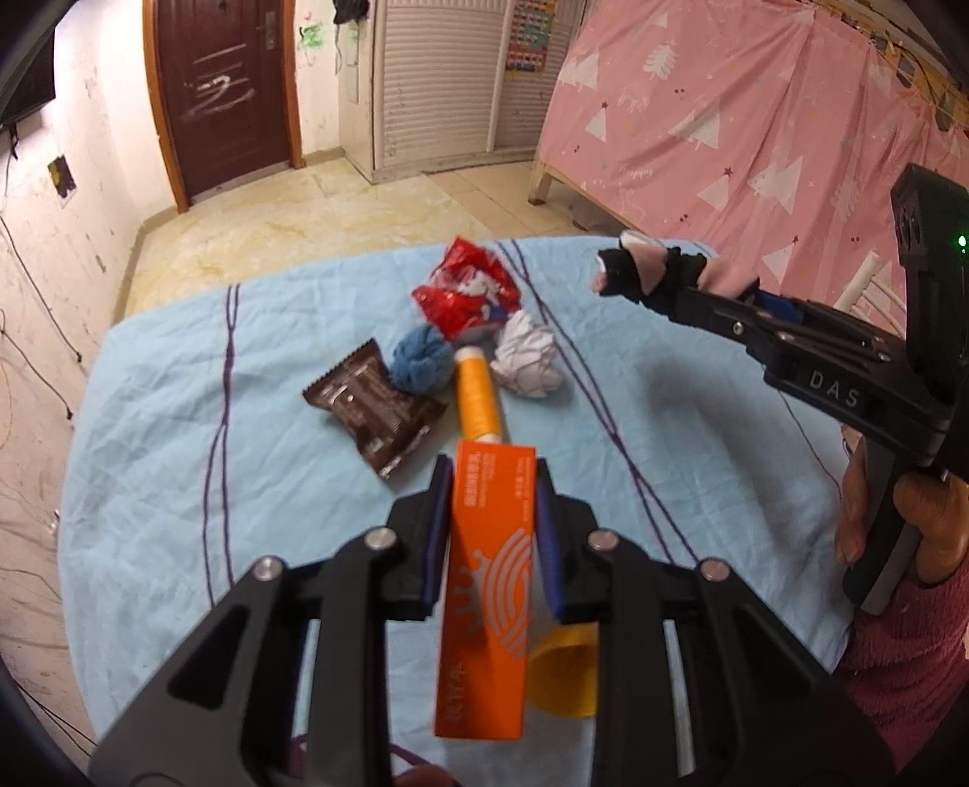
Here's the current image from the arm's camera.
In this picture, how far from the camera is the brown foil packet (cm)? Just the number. 16.5
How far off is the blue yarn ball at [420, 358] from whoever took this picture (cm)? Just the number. 16.9
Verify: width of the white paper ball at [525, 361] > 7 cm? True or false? False.
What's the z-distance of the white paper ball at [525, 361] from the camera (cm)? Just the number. 18.3
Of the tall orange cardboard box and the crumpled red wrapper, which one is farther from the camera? crumpled red wrapper
